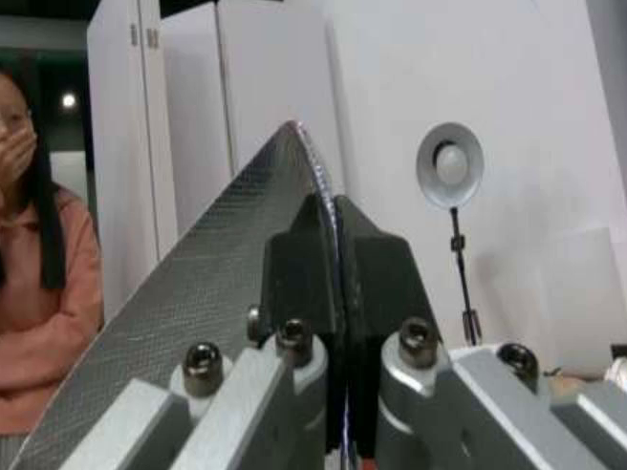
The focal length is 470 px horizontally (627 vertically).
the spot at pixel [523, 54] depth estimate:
102.2 centimetres
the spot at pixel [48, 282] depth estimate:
101.0 centimetres
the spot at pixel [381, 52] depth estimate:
143.4 centimetres
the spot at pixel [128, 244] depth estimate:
121.2 centimetres
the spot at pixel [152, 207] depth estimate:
113.4 centimetres
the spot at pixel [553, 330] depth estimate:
101.1 centimetres
